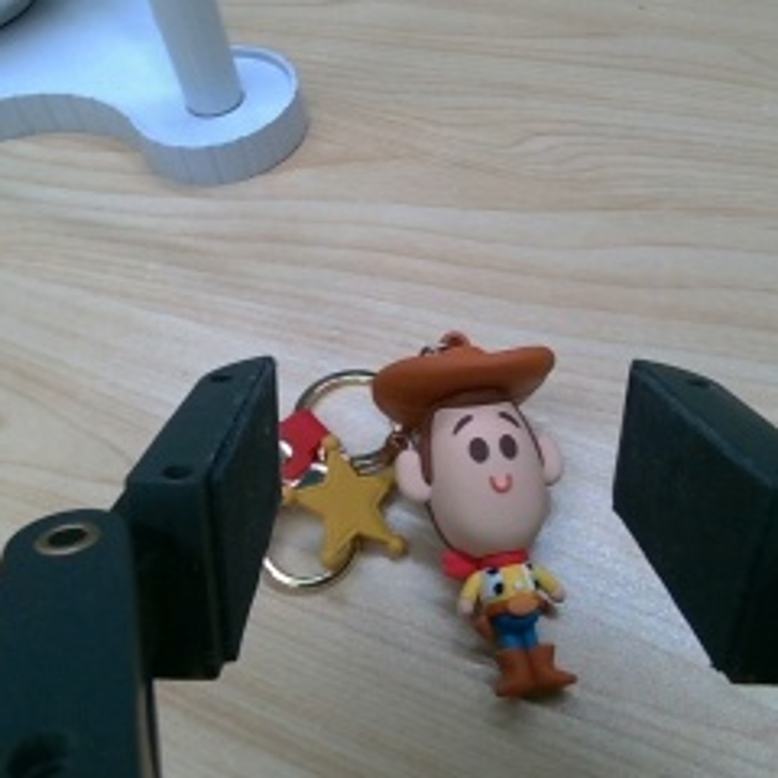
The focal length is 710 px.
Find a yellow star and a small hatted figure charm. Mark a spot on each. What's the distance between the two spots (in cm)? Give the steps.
Yellow star: pixel (348, 497), depth ≈ 15.7 cm
Small hatted figure charm: pixel (481, 465), depth ≈ 14.2 cm
Offset across the image ≈ 2.9 cm
Depth offset = 15.7 − 14.2 = 1.5 cm
Straight-line distance = √(offset across the image² + depth offset²) = √(2.9² + 1.5²) = 3.3 cm
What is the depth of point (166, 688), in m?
0.14
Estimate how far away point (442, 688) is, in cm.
13.9
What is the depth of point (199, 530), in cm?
7.3
